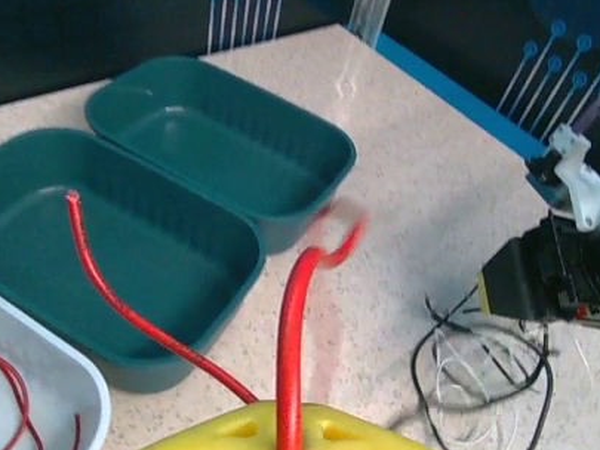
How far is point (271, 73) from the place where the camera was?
0.748 metres

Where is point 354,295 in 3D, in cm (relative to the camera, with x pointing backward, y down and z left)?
(-51.8, 6.3, -4.9)

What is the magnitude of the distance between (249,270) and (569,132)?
25.7 cm

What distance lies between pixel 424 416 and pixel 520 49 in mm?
516

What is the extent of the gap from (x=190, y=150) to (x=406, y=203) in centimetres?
23.7

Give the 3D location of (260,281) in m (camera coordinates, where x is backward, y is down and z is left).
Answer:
(-0.507, 0.050, 0.035)

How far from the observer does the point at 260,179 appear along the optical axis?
59.5cm

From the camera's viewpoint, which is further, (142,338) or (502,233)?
(502,233)

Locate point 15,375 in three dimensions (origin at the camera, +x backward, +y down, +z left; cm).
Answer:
(-38.0, 10.1, 19.1)

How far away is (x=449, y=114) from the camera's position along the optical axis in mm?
762

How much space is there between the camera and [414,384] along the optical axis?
1.531 ft

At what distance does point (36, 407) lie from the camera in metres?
0.387

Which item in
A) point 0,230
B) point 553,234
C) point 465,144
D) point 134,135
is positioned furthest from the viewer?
point 465,144

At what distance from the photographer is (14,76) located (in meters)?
0.594

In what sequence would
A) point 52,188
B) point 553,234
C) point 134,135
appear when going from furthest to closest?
point 134,135, point 52,188, point 553,234

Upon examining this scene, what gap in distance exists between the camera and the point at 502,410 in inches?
18.35

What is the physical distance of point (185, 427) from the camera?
1.328 feet

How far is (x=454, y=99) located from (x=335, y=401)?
0.522 m

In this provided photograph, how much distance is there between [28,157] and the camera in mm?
490

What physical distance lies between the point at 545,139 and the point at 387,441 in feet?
2.538

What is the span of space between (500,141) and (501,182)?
0.361ft

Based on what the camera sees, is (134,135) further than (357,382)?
Yes

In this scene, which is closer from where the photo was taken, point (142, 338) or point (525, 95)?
point (142, 338)
